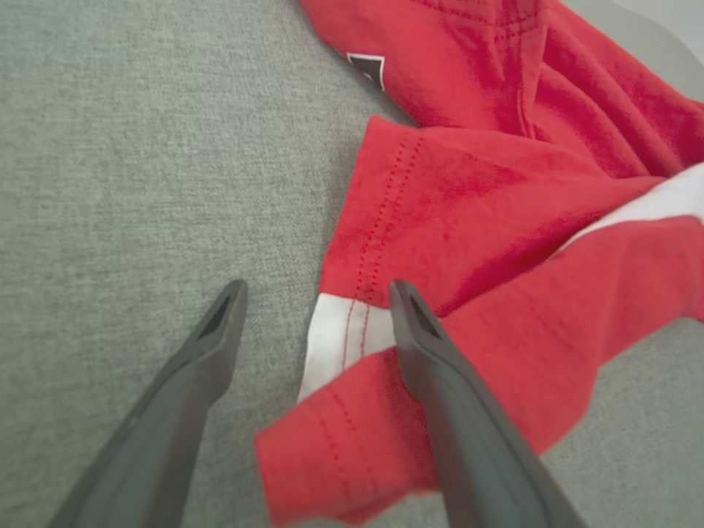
The spot at pixel <398, 60> appears at a camera distance of thirteen centimetres.
The spot at pixel <185, 137> sits ten centimetres from the camera.
From the viewpoint of this photo, the white-trimmed hem located at <347, 334> is ten centimetres away.
Depth comparison of the spot at pixel <588, 122> and the spot at pixel <28, 61>: the farther is the spot at pixel <588, 122>.
A string stretched from the white-trimmed hem located at <347, 334> to the spot at pixel <588, 122> would measure fifteen centimetres.
The spot at pixel <185, 137> and the spot at pixel <455, 226> are nine centimetres apart.
From the look of it, the spot at pixel <483, 136> is twelve centimetres from the camera.
The Euclidean distance from the spot at pixel <398, 60> to the spot at pixel <226, 134> measures seven centimetres.
